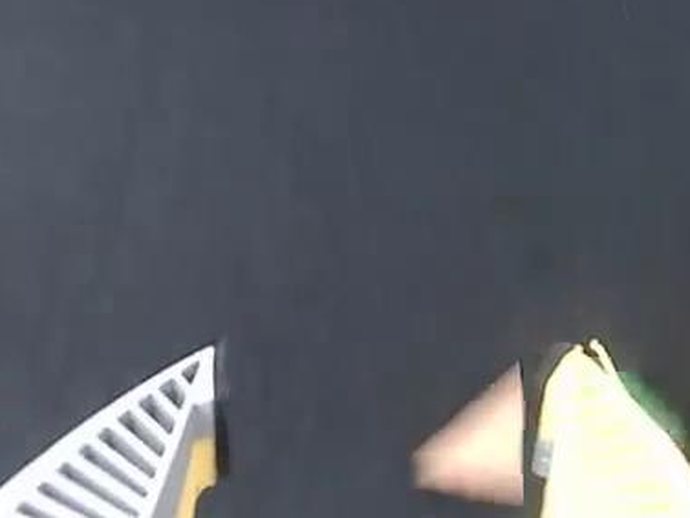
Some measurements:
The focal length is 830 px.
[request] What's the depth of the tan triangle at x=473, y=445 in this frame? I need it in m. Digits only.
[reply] 0.289
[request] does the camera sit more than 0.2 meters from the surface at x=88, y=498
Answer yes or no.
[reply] no
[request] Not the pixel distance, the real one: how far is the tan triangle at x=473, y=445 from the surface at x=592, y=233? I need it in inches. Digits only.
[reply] 3.8
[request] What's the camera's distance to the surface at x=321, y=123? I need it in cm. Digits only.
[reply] 33.0
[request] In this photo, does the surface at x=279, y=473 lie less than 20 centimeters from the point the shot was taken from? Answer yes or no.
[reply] no
